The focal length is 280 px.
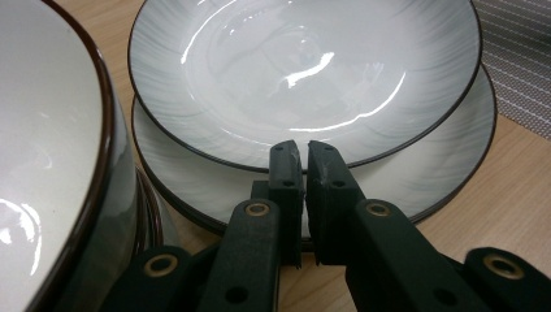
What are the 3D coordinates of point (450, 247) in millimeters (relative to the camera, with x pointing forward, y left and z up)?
(129, -80, -42)

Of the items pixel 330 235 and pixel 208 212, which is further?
pixel 208 212

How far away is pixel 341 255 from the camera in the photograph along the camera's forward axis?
7.7 cm

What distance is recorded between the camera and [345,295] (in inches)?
4.77

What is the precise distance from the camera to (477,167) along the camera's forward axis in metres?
0.108

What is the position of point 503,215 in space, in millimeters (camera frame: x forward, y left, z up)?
(136, -111, -28)

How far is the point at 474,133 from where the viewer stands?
0.407ft

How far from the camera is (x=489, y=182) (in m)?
0.146

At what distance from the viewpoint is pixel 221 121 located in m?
0.178

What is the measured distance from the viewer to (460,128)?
0.442 feet

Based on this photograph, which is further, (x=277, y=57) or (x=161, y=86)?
(x=277, y=57)

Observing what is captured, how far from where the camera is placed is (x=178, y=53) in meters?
0.195

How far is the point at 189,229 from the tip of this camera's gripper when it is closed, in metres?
0.070

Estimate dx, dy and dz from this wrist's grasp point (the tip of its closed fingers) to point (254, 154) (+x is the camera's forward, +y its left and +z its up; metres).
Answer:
(0.045, 0.022, 0.009)

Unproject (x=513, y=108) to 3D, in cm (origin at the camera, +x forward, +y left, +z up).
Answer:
(17.4, -14.8, 3.0)

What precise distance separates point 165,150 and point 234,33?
118 millimetres

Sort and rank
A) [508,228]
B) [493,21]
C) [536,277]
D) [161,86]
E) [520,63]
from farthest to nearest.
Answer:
[493,21] → [520,63] → [161,86] → [508,228] → [536,277]

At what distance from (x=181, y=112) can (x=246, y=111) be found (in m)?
0.040

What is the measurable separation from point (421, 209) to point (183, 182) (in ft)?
0.323

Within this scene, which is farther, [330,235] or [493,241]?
[493,241]

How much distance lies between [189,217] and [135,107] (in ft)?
0.226

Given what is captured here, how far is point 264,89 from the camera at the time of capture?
0.189 m

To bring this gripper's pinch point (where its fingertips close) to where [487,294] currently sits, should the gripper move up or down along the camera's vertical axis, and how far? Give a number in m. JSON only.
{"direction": "down", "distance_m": 0.017}

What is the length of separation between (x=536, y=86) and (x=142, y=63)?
0.826 ft

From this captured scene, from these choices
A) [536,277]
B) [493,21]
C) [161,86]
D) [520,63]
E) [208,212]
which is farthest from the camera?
[493,21]

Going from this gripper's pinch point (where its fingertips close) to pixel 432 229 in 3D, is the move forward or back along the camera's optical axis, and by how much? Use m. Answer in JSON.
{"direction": "forward", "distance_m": 0.021}

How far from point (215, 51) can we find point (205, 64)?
0.013 meters
